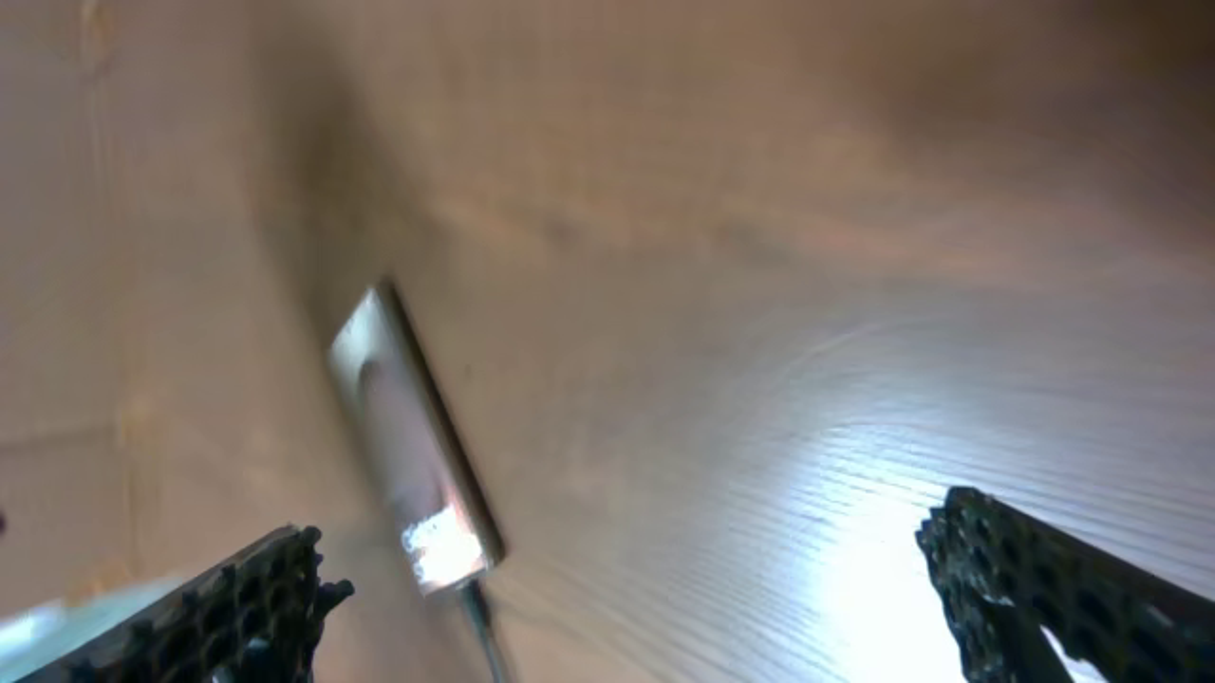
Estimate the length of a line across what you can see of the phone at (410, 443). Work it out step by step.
Actual size ≈ 16.2 cm
Endpoints: (355, 309), (467, 580)
Apparent size = sqrt((467 - 355)^2 + (580 - 309)^2) = 293 px
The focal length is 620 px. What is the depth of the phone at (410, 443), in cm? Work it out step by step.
Distance = focal length * actual size / apparent size = 620 * 16.2 / 293 = 34.3 cm
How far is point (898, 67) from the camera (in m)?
0.172
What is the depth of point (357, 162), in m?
0.352
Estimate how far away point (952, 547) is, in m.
0.089
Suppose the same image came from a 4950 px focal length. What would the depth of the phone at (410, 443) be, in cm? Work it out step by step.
Distance = focal length * actual size / apparent size = 4950 * 16.2 / 293 = 273.7 cm
